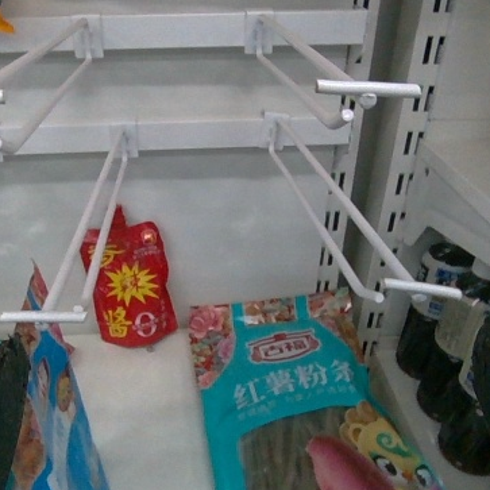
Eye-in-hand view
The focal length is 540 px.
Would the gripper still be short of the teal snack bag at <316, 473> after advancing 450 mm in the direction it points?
No.
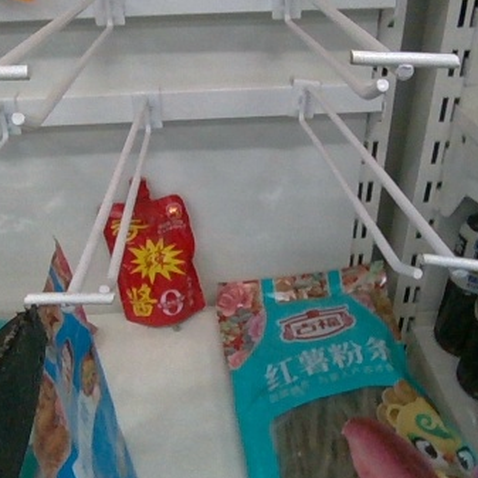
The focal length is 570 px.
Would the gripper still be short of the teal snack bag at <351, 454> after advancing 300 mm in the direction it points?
No.
